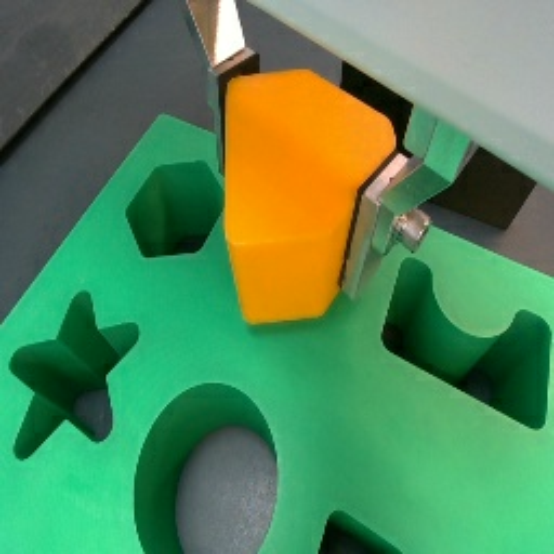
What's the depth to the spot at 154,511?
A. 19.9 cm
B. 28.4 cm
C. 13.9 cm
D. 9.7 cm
C.
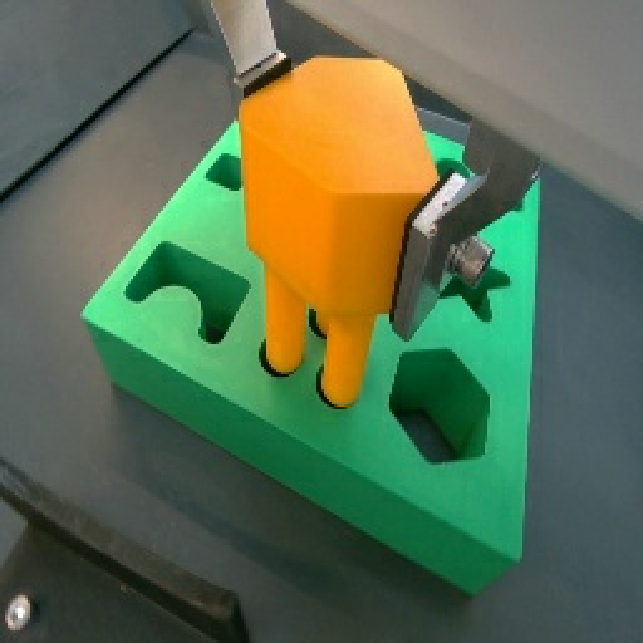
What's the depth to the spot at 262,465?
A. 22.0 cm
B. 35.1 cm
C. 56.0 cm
A.
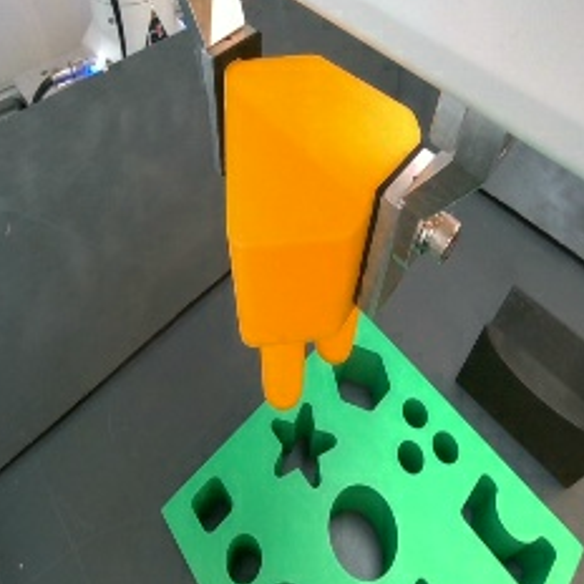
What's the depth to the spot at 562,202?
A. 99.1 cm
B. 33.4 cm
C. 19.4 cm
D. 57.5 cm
D.
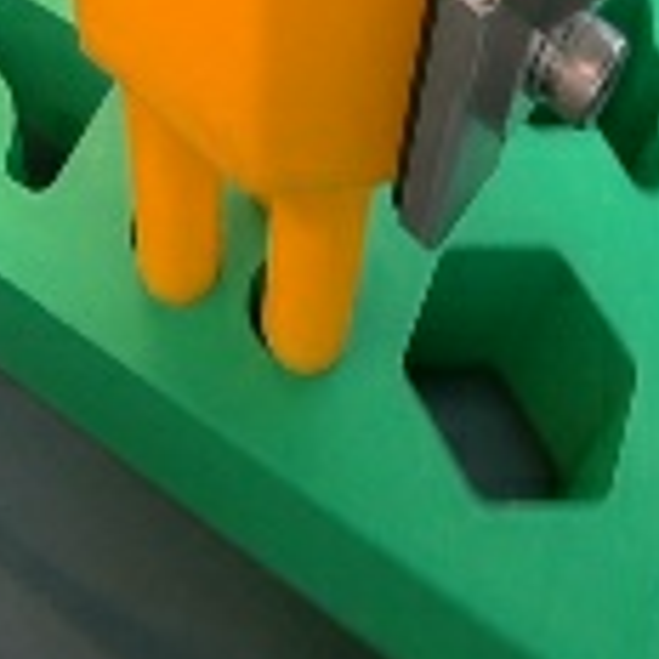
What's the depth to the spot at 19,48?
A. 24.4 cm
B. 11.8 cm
A.
